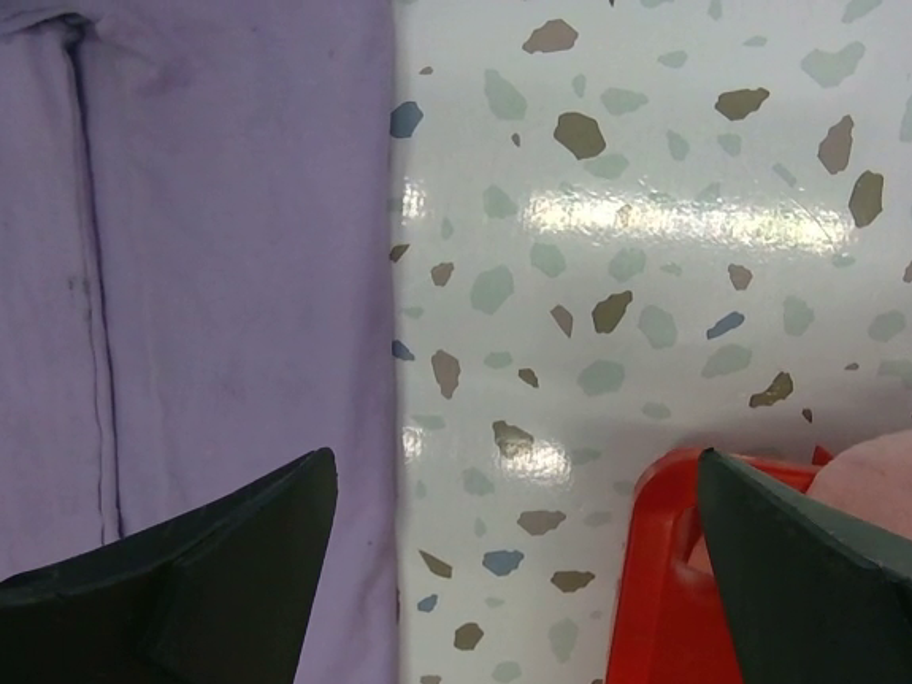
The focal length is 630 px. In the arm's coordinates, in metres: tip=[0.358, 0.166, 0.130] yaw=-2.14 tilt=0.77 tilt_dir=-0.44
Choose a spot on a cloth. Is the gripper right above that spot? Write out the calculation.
Cloth: at (195, 143)
Where the gripper would land: (552, 400)
Error right in the image ≈ -0.151 m
Error up in the image ≈ 0.109 m
Image right, in the arm's axes = (cos(yaw), sin(yaw)) = (cos(-2.14), sin(-2.14)) = (-0.539, -0.842)
Image up, in the arm's axes = (-sin(yaw), cos(yaw)) = (0.842, -0.539)
Move = error right * image right + error up * image up = -0.151 * (-0.539, -0.842) + 0.109 * (0.842, -0.539) = (0.173, 0.068) m
New position = tip + move = (0.358, 0.166) + (0.173, 0.068) = (0.531, 0.234) m
Distance to move = sqrt(0.173^2 + 0.068^2) = 0.186 m
Lined up (within 0.02 m)? 0.186 >= 0.02, so no
